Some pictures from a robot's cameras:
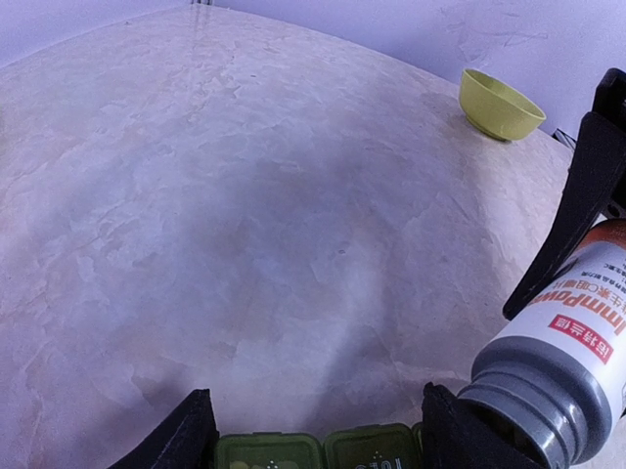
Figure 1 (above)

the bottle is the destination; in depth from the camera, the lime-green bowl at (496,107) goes closer
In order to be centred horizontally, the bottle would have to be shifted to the left.
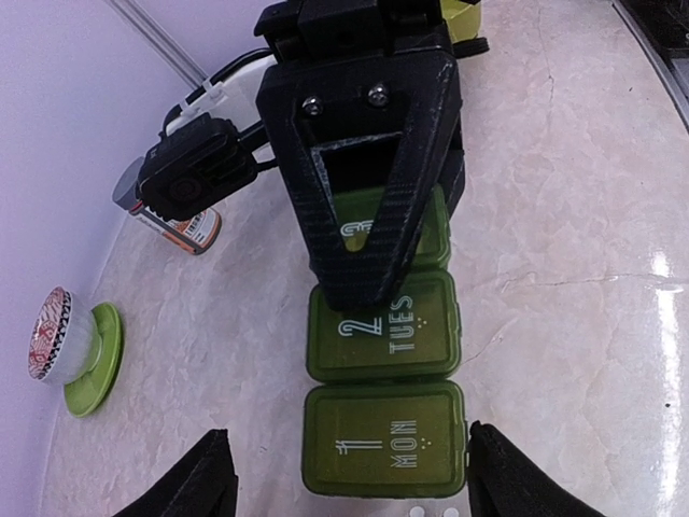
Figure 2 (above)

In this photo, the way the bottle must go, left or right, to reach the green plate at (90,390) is left.
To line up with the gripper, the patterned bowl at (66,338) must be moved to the right in this image.
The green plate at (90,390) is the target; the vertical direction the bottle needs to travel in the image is down.
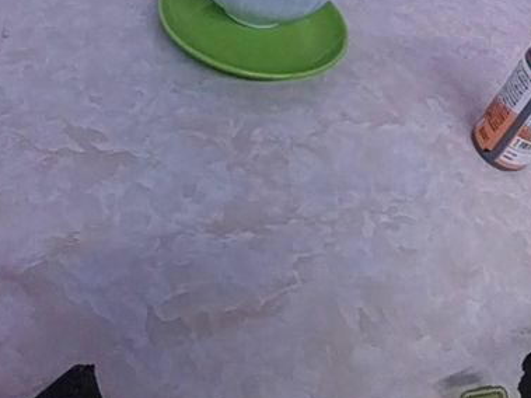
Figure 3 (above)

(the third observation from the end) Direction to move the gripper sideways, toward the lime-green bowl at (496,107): right.
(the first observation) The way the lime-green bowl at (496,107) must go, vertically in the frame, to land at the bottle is down.
